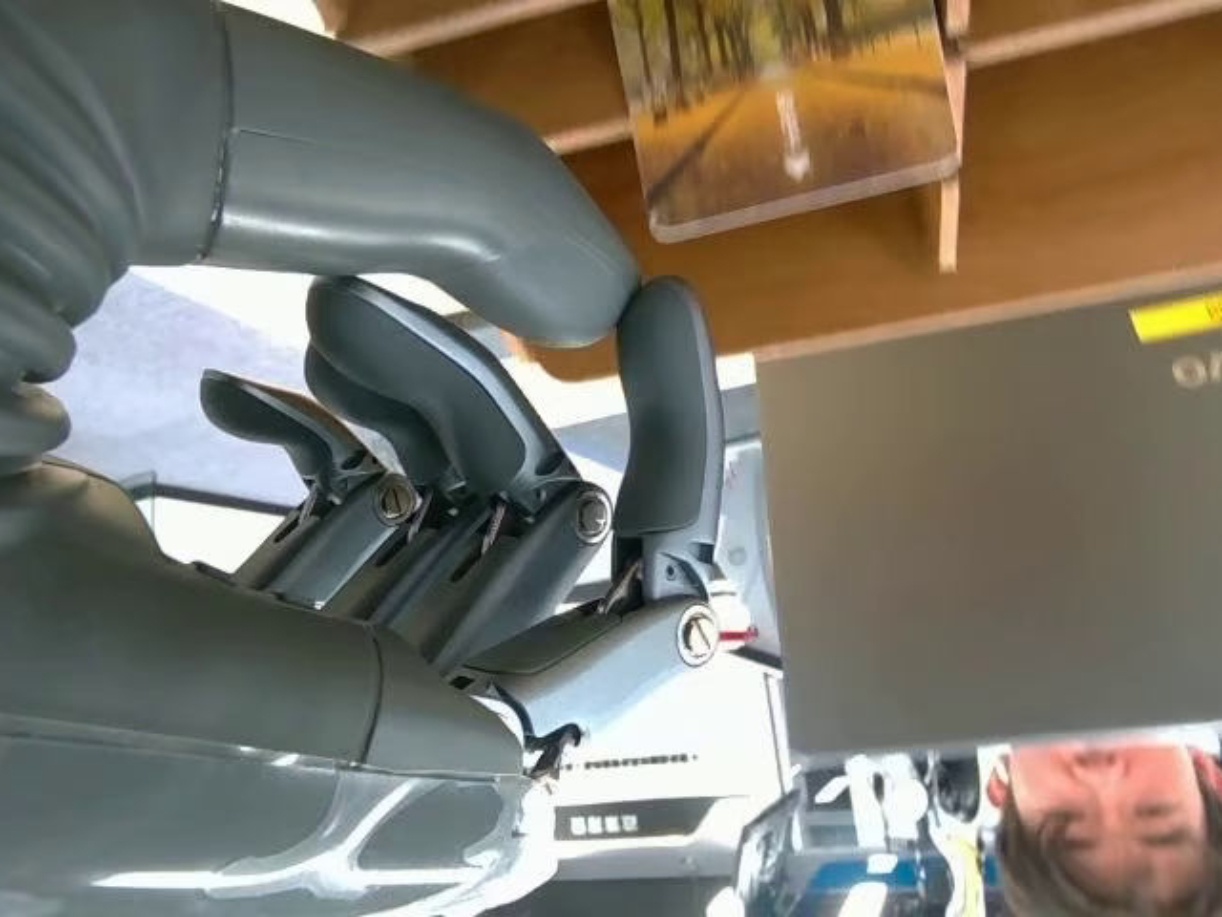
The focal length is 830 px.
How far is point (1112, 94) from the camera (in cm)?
19.2
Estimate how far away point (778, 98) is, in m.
0.157
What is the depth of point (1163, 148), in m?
0.185
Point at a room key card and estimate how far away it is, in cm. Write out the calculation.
Position in the image: (781, 94)
Edges: (630, 124), (956, 62)
Apparent size = √((956 − 630)² + (124 − 62)²) = 332 px
Actual size ≈ 6.1 cm
Depth = focal length × actual size ÷ apparent size = 830 × 6.1 ÷ 332 = 15.2 cm
